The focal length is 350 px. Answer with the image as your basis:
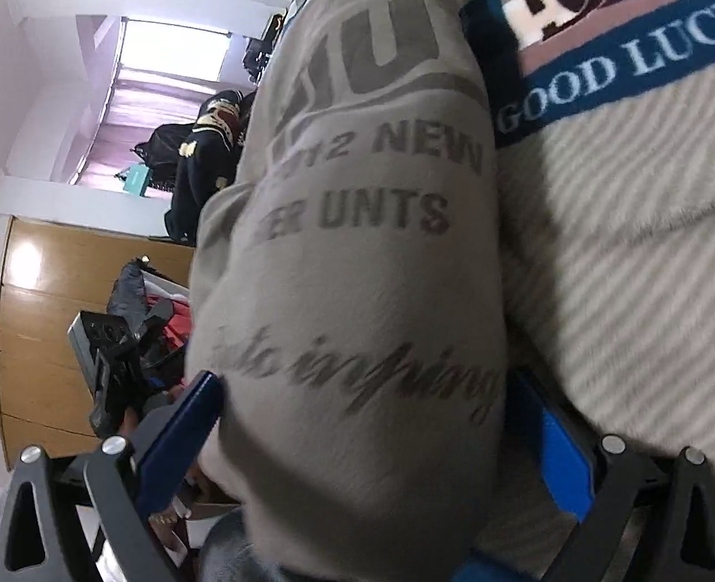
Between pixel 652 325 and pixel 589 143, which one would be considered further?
pixel 589 143

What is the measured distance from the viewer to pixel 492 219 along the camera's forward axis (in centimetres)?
10.3

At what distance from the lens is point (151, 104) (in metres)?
3.162

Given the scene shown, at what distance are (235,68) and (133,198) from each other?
2.318 m

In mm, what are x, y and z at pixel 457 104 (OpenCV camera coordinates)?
(36, -66, 106)

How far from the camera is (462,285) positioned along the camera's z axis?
9.0 centimetres

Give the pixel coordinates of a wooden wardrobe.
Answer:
[55, 322]

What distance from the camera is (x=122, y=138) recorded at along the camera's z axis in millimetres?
3113

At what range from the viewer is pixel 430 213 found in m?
0.092

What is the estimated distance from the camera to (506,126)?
12.9 cm

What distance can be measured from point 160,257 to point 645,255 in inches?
88.51

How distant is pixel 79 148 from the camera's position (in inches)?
98.35

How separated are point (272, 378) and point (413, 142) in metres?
0.082

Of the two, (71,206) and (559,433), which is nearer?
(559,433)

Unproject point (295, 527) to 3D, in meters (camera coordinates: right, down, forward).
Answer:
(-0.018, 0.069, 0.082)

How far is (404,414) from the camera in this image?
0.079 metres

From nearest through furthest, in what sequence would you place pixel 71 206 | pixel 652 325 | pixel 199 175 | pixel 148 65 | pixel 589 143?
pixel 652 325 → pixel 589 143 → pixel 199 175 → pixel 71 206 → pixel 148 65

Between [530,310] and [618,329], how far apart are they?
34 millimetres

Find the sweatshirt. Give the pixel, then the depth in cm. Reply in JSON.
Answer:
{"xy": [362, 266], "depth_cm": 9.0}
